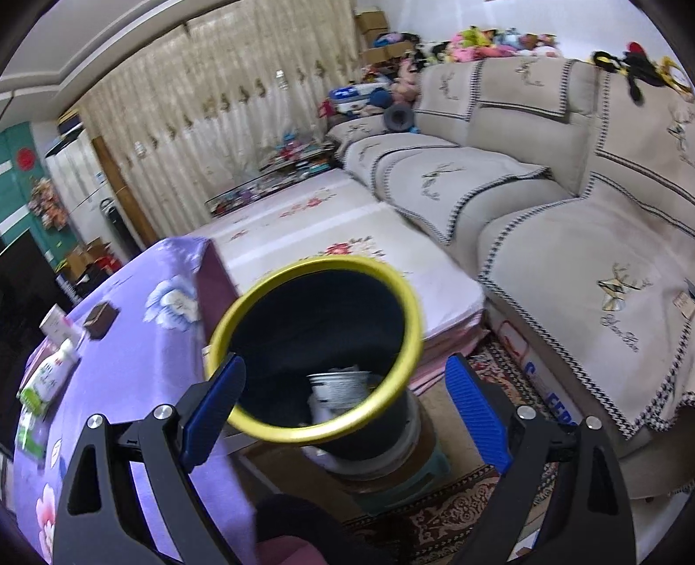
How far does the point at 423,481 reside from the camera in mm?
483

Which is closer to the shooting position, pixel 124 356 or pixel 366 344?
pixel 124 356

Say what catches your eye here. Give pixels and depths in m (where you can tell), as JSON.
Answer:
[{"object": "purple-clothed table", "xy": [141, 371], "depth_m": 0.210}, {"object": "patterned rug", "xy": [457, 511]}, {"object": "white bottle", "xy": [50, 372]}, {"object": "small brown box", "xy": [101, 320]}, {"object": "floral mattress", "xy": [347, 242], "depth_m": 1.285}, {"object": "beige sofa", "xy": [544, 181], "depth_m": 0.770}]

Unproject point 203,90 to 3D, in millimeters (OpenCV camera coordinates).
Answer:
(-1392, -1876, 1856)

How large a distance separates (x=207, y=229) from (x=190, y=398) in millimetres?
2484

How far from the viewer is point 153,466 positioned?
0.043 m

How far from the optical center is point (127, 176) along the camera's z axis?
1975 millimetres

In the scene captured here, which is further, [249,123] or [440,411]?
[249,123]

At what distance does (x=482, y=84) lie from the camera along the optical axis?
1.031m

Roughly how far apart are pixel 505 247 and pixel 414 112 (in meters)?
1.590

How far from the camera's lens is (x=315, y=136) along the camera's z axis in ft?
8.139

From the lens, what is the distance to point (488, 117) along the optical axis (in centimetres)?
106.7

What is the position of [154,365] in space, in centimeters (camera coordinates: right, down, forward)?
(-19.6, 8.4, 21.4)

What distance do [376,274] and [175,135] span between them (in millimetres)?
2844

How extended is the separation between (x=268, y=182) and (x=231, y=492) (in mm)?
2498

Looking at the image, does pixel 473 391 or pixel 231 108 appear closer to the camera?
pixel 473 391

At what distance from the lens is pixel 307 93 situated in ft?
7.169

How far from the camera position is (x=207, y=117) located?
2044 millimetres
